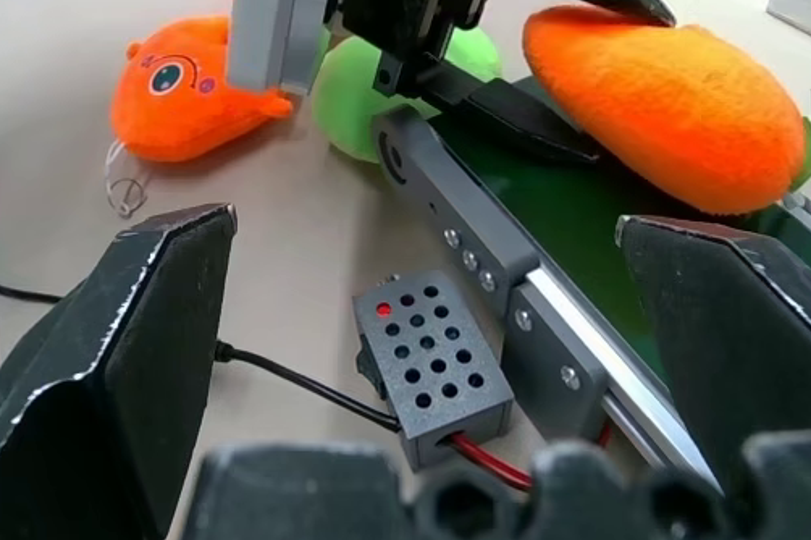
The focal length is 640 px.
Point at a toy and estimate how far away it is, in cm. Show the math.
Pixel: (674, 99)
Opposite edges: (542, 13), (792, 180)
Span in pixels = √((792 - 542)² + (180 - 13)²) = 301 px
Physical span ≈ 9.5 cm
Depth = focal length · physical span / span in pixels = 640 · 9.5 / 301 = 20.2 cm
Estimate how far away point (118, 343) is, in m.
0.061
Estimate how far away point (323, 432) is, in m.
0.237
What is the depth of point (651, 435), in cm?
17.4
